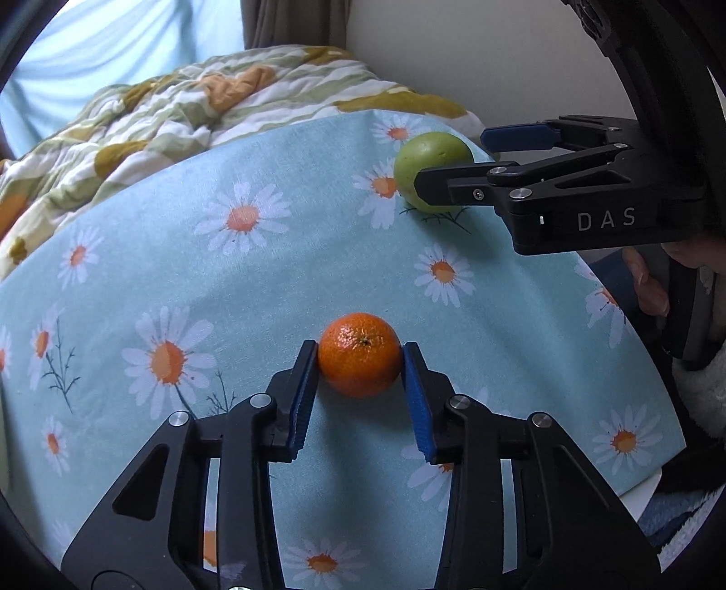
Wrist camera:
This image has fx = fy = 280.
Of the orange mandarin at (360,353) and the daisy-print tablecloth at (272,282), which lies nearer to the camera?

the orange mandarin

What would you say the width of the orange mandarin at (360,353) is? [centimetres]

3.4 cm

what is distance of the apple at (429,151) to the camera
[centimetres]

14.5 cm

